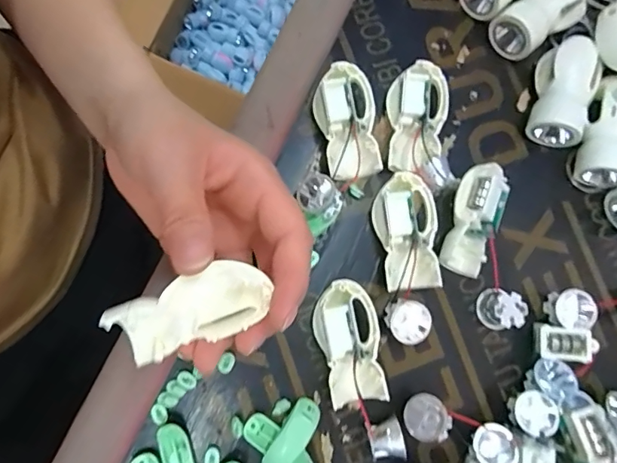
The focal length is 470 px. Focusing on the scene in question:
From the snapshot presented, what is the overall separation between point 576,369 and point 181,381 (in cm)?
22.0

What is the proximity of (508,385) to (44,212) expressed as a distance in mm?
318

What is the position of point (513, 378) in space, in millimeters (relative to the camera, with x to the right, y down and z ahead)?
(120, 86, 285)

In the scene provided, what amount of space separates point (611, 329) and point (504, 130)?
13.8cm

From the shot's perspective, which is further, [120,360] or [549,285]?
[549,285]

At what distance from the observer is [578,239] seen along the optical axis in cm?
30.5

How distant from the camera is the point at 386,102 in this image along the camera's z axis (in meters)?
0.293

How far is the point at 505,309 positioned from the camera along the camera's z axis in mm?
273

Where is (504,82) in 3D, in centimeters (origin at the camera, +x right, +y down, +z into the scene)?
(12.7, -9.7, 31.6)

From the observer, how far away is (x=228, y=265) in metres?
0.187

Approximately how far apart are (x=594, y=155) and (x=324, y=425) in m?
0.223

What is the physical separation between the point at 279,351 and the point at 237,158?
11.9 centimetres

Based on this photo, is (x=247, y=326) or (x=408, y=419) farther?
(x=408, y=419)

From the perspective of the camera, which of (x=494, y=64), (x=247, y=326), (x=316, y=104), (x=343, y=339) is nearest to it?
(x=247, y=326)

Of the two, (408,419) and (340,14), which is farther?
(340,14)

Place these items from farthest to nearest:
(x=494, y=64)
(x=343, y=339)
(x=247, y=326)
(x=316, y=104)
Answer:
(x=494, y=64) → (x=316, y=104) → (x=343, y=339) → (x=247, y=326)

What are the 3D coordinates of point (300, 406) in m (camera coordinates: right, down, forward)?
(-0.005, 0.096, 0.261)

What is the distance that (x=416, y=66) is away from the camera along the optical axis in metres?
0.285

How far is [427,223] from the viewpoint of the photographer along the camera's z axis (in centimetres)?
27.4

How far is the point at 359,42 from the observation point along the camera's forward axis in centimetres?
30.2

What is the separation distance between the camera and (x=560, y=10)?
0.296m

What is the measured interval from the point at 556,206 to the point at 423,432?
16.2 cm

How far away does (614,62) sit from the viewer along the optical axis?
293 millimetres
